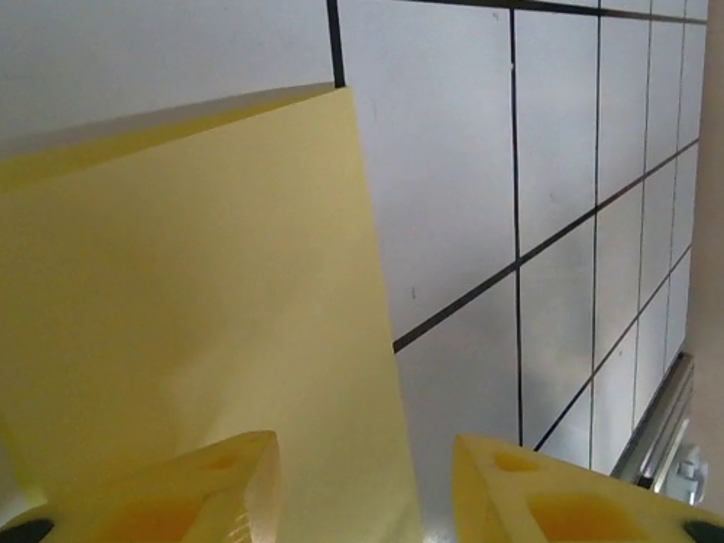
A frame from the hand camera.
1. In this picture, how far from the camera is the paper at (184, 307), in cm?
11.3 cm
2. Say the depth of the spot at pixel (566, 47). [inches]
9.9 in
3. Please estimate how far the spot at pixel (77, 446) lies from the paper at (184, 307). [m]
0.031 m
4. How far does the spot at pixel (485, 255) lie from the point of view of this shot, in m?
0.213 m
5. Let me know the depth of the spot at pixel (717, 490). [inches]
26.6 in
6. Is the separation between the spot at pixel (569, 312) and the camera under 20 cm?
No
